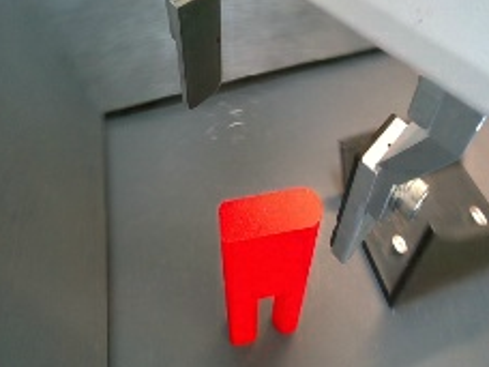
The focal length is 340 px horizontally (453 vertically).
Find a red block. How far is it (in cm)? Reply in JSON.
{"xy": [267, 241], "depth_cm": 16.7}
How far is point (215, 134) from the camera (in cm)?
34.2
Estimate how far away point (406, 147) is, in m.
0.096
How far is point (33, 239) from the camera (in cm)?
22.5
